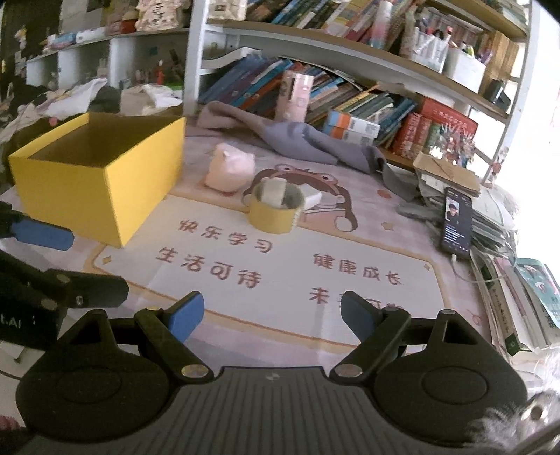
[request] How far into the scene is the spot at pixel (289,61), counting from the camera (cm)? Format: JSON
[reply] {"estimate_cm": 64.5}
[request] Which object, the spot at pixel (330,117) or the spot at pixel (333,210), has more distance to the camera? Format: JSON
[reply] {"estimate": "spot at pixel (330,117)"}
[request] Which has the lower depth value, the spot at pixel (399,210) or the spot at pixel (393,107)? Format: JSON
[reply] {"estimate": "spot at pixel (399,210)"}
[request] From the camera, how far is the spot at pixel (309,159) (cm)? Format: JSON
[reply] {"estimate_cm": 62.3}
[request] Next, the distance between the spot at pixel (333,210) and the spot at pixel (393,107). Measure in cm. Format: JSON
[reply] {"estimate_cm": 45.1}
